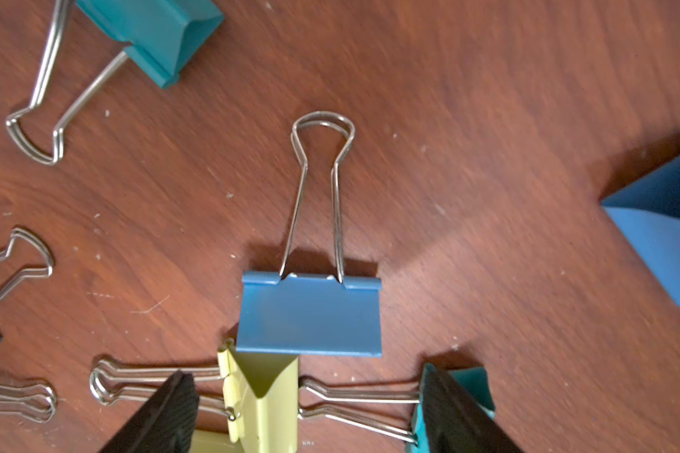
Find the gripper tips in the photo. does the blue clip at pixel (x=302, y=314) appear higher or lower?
higher
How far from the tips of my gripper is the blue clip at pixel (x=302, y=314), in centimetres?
2.6
